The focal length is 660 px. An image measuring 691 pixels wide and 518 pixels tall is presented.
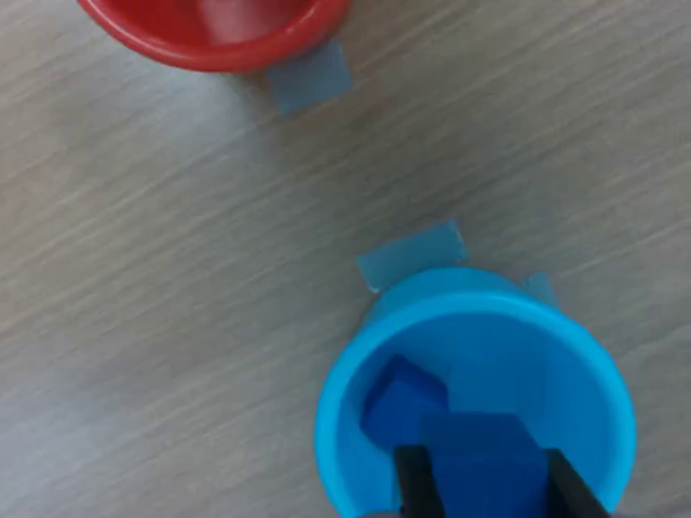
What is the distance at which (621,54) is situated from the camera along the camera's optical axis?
0.824 ft

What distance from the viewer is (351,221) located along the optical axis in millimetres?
274

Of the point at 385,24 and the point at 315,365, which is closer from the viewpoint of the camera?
the point at 385,24

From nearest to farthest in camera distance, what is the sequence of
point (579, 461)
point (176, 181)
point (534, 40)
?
point (579, 461), point (534, 40), point (176, 181)

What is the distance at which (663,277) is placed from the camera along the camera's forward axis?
26.8cm

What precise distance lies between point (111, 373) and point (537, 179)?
20.2 cm

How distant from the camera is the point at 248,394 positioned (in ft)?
0.97

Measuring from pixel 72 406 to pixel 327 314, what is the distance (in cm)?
12.5

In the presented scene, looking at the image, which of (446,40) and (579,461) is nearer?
(579,461)

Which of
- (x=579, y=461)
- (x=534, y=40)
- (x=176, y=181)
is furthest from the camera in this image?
(x=176, y=181)

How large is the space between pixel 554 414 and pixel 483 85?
0.426 ft

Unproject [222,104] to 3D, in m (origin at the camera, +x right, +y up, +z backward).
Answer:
(-0.049, 0.064, -0.268)

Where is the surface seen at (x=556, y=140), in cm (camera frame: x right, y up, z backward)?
(8.3, 4.7, -26.0)

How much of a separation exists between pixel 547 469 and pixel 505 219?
0.474ft

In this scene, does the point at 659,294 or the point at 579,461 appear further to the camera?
the point at 659,294

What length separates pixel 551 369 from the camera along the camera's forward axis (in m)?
0.26

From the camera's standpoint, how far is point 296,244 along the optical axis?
278 millimetres

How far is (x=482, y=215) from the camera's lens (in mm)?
269

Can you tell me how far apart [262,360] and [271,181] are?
79 mm

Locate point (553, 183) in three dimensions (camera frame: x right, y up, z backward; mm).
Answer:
(83, 31, -264)

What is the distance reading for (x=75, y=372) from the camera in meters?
0.30

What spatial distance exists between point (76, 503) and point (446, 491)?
238mm

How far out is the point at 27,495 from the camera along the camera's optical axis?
1.034 ft
